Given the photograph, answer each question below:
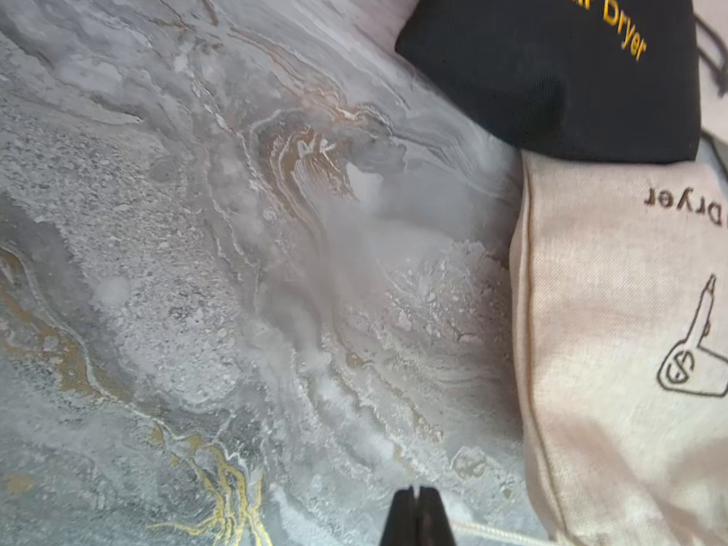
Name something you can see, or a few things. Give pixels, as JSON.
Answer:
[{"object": "white drawstring", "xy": [539, 545]}]

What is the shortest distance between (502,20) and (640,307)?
0.488ft

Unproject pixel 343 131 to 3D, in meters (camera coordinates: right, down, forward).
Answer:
(-0.010, -0.073, 0.224)

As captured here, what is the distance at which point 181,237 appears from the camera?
197mm

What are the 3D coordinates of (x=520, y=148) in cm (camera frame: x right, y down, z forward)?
(9.8, -7.3, 23.5)

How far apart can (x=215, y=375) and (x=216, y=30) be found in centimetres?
16.1

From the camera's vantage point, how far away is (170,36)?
0.210 meters

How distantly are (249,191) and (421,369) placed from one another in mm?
125

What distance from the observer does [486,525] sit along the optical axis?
21.0 cm

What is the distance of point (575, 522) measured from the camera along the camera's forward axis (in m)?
0.158

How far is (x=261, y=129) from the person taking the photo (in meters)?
0.213

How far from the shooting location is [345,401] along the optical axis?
203mm

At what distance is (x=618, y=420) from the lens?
0.588ft

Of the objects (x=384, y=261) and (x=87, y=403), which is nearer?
(x=87, y=403)

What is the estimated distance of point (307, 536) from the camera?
189 millimetres

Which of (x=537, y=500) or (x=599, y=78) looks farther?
(x=599, y=78)

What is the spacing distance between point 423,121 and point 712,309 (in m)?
0.189
